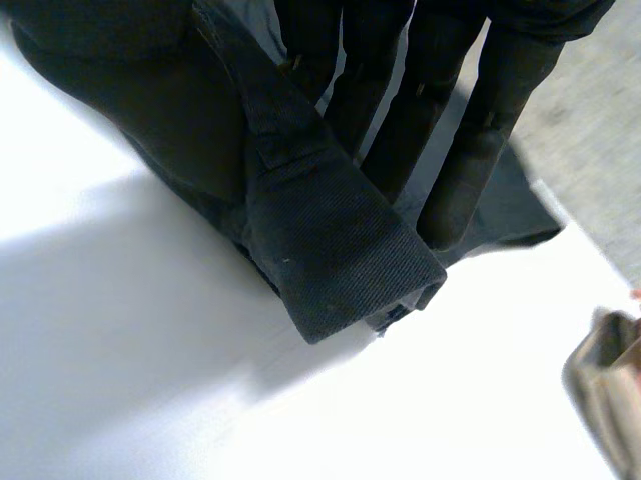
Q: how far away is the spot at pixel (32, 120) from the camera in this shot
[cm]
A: Approximately 17.5 cm.
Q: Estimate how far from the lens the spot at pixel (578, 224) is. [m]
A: Approximately 0.571 m.
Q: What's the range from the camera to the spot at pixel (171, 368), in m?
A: Approximately 0.151 m.
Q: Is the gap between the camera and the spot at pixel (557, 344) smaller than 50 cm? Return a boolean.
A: True
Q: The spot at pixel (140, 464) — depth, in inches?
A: Approximately 5.2 in.
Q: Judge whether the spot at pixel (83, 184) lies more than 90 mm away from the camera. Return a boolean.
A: True
